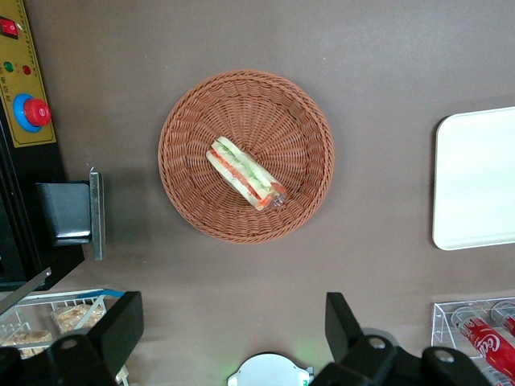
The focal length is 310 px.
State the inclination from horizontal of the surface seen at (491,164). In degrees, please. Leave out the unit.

2

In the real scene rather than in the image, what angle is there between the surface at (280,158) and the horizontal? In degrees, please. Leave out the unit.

4

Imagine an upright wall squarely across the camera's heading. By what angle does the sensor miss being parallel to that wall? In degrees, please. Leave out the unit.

74

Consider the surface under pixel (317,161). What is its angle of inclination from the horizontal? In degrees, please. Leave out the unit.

61

